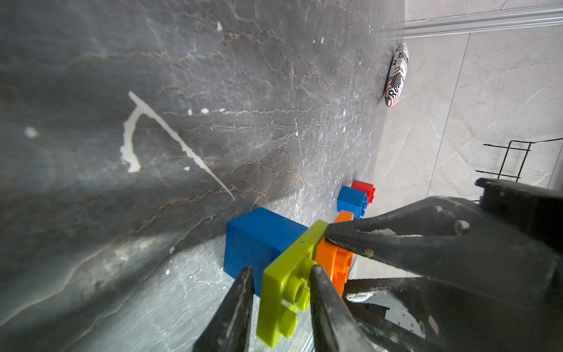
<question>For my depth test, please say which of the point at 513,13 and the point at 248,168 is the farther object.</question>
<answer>The point at 513,13 is the farther one.</answer>
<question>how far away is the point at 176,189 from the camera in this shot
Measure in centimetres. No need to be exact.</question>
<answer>Looks like 8 cm.</answer>
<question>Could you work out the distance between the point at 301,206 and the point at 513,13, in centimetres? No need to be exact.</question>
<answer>Roughly 82 cm.</answer>
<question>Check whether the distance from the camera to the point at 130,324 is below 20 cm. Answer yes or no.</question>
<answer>yes</answer>
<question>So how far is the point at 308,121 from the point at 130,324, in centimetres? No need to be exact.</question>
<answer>Roughly 16 cm in a straight line.</answer>
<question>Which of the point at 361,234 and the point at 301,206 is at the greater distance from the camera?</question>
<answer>Farther: the point at 301,206</answer>
